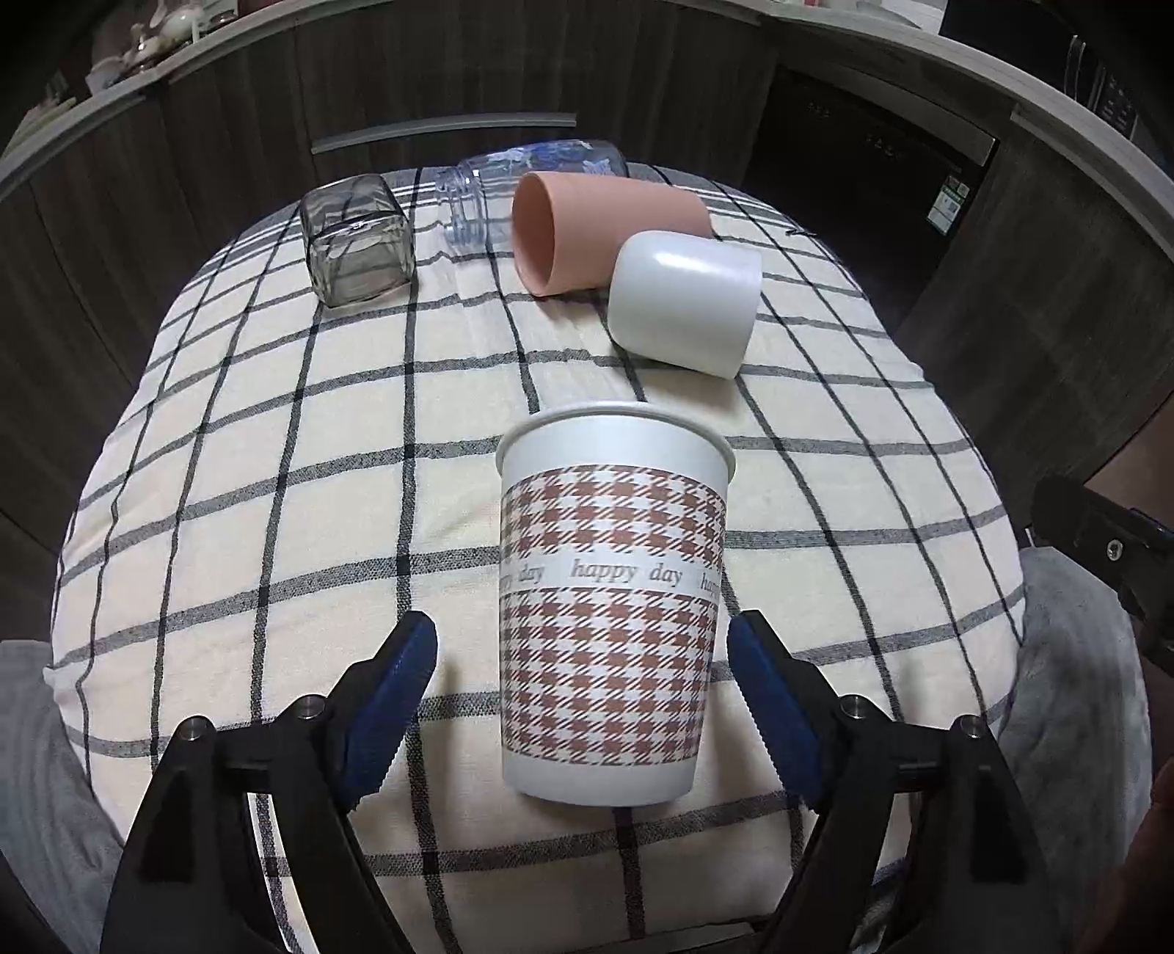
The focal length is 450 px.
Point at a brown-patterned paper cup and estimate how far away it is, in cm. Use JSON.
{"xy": [613, 492], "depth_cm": 10.1}
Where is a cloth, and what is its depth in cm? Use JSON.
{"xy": [295, 481], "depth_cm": 16.6}
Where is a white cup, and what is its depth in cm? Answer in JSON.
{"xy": [682, 303], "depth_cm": 17.6}
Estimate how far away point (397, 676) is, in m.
0.088
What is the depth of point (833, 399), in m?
0.224
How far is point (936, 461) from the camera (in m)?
0.211
